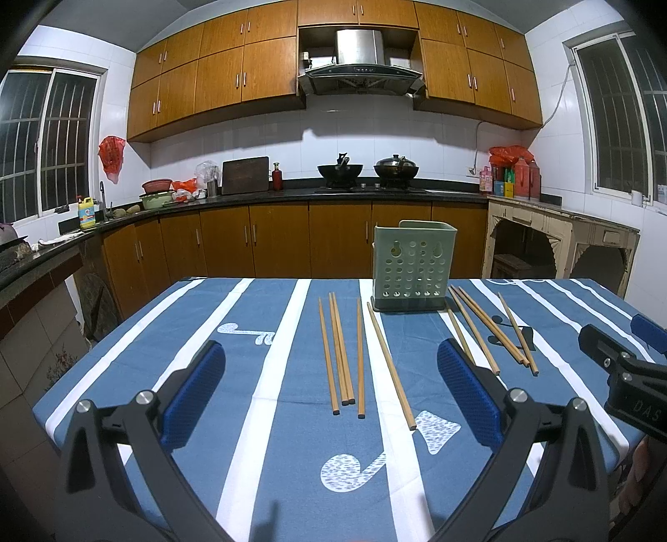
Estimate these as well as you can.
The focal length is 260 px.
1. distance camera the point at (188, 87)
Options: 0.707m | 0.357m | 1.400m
1.400m
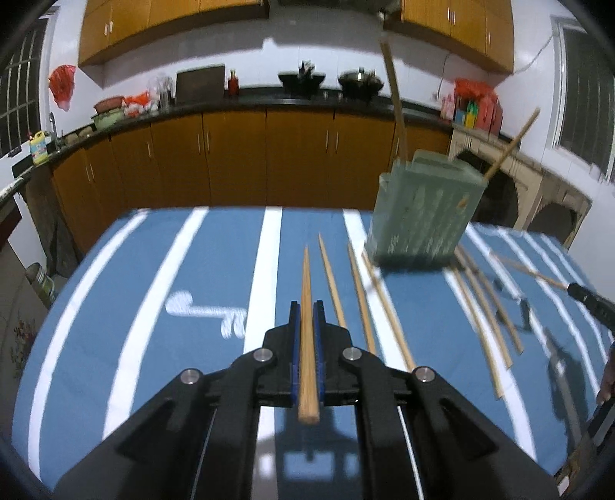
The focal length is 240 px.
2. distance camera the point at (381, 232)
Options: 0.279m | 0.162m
0.279m
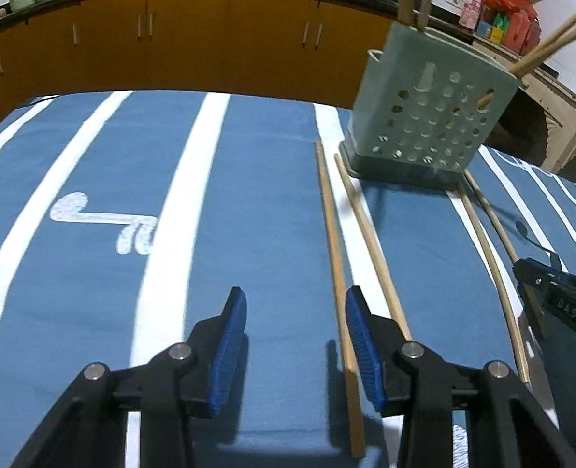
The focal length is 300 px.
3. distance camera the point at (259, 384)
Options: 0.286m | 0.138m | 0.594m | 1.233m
0.138m
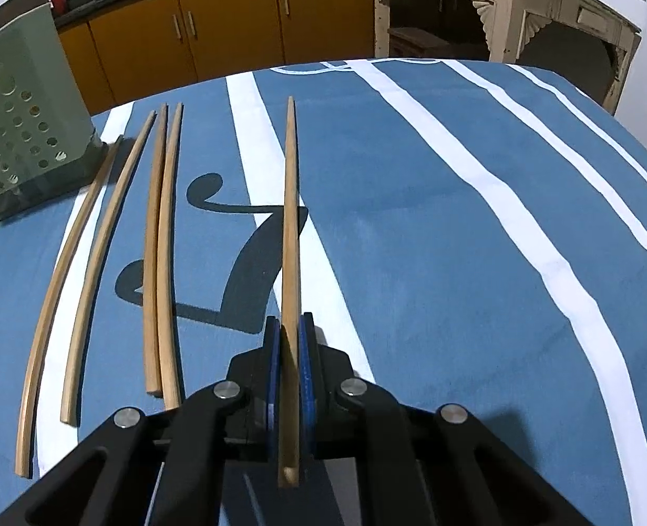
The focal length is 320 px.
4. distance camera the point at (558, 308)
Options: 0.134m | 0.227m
0.134m
